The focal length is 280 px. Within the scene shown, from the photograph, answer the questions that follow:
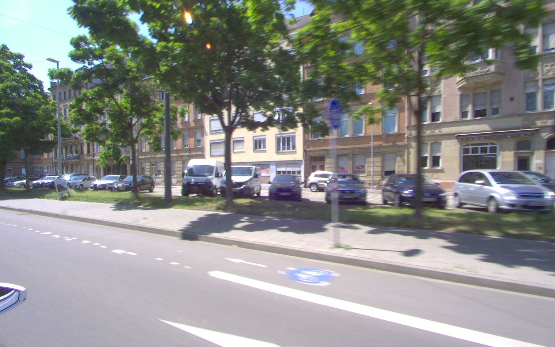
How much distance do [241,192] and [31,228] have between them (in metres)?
8.83

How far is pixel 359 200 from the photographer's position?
12.2 meters

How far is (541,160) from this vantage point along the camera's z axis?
18539 mm

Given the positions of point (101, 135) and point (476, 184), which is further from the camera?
point (101, 135)

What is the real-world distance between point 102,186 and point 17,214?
10.6m

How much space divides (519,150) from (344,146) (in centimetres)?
1325

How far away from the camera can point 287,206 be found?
12.2 m

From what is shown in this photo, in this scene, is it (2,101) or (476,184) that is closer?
(476,184)

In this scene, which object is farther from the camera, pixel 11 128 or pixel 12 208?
pixel 11 128

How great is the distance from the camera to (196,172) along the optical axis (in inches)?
764

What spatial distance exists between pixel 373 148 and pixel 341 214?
54.9 ft

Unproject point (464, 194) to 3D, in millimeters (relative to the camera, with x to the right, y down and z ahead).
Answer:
(7739, 624, 11791)

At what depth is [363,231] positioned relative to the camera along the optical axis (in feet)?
23.7

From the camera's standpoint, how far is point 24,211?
14458 mm

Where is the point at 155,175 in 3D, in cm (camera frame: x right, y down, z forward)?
(-1756, -41, 4085)

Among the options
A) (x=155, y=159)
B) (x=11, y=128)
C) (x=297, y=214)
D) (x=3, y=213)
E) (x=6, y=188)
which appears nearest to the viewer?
(x=297, y=214)

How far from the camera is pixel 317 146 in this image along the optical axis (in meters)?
27.7

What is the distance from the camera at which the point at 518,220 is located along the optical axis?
817 cm

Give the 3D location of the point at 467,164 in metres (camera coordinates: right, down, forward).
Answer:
(16.89, -1.18, 25.28)

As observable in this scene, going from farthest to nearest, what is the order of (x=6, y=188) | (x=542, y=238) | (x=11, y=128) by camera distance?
1. (x=6, y=188)
2. (x=11, y=128)
3. (x=542, y=238)

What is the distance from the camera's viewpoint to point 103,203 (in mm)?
15129

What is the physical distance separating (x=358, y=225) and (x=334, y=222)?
77cm

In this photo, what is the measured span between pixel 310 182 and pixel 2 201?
851 inches
